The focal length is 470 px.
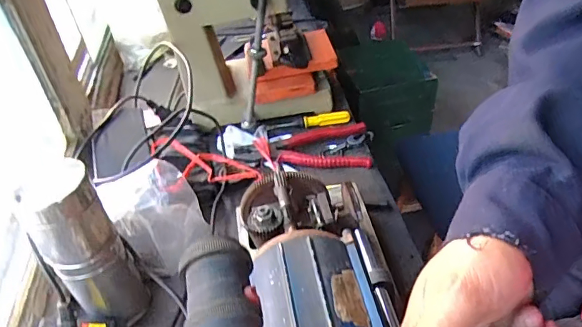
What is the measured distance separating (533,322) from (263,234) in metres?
0.243

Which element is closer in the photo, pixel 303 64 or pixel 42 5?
pixel 42 5

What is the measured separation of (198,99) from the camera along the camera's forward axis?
73.1cm

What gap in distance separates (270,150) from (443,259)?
455 mm

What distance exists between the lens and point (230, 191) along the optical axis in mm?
637

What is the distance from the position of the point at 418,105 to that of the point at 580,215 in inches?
56.39

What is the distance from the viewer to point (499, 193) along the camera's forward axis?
0.814 ft

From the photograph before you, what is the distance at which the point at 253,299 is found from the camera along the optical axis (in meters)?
0.241

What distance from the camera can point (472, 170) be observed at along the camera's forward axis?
0.930ft

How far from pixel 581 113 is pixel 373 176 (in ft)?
1.222

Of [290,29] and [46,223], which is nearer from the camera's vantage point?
[46,223]

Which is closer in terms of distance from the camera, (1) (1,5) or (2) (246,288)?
(2) (246,288)

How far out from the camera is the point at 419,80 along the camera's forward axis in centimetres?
157.4

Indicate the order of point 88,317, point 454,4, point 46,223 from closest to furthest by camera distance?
point 46,223
point 88,317
point 454,4

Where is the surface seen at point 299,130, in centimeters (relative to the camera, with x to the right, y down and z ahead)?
(1.4, -4.9, 72.3)

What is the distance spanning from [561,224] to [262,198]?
31.9cm

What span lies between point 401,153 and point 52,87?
3.467 feet

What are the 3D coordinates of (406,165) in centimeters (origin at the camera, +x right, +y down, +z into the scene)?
(36.3, 0.6, 145.5)

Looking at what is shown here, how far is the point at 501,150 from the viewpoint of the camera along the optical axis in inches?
10.62

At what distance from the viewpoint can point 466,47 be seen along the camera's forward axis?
2.213 metres

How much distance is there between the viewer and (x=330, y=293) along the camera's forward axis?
310 millimetres

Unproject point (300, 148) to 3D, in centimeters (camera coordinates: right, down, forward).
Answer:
(1.5, -2.1, 68.4)

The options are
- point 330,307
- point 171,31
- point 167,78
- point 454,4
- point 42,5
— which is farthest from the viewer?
point 454,4
